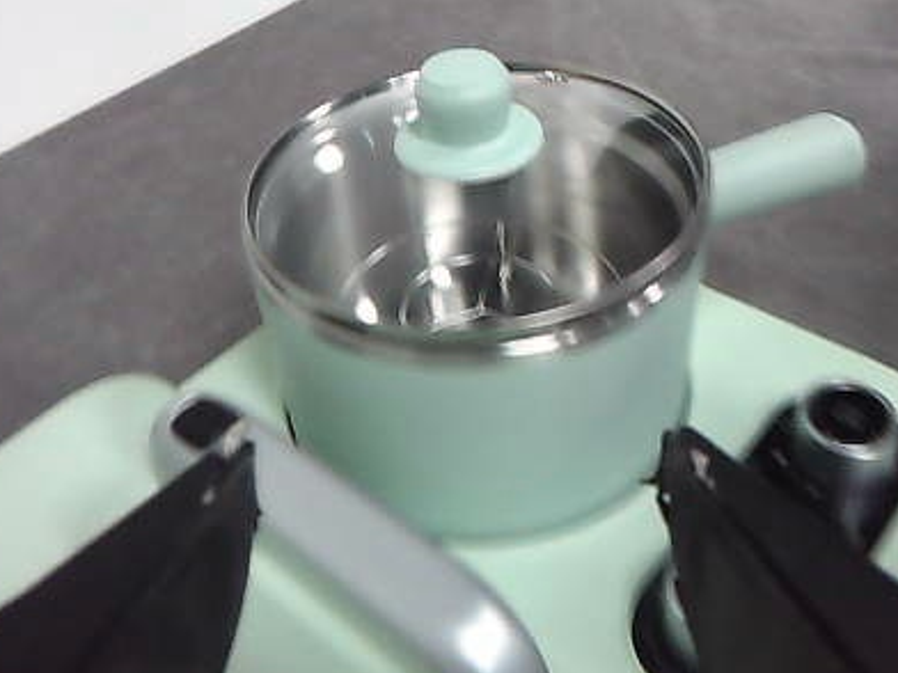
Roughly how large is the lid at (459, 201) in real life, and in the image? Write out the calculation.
True size ≈ 15.4 cm
Endpoints: (246, 201), (702, 201)
Size in pixels = 702 - 246 = 456 px
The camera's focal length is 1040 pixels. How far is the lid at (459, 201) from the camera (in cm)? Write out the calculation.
Depth = focal length · true size / size in pixels = 1040 · 15.4 / 456 = 35.1 cm
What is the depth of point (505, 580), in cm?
33.4
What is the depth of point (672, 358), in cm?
33.5
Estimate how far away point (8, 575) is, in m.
0.315
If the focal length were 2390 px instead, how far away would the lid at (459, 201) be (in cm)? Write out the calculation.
Depth = focal length · true size / size in pixels = 2390 · 15.4 / 456 = 80.7 cm
